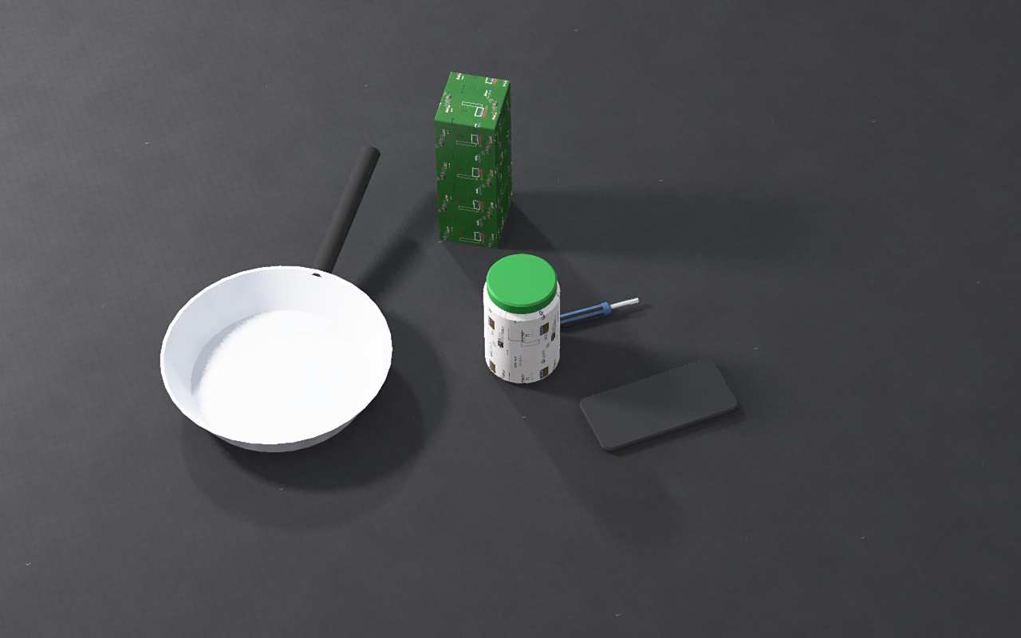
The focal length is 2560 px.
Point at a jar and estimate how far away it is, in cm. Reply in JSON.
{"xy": [522, 318], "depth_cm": 259.4}
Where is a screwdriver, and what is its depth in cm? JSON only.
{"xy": [591, 313], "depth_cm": 272.5}
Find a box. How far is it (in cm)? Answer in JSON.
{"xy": [474, 159], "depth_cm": 270.3}
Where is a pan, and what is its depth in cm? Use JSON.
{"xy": [281, 346], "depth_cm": 270.9}
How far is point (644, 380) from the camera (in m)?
2.669
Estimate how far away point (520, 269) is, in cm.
261.4
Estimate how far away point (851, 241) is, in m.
2.805
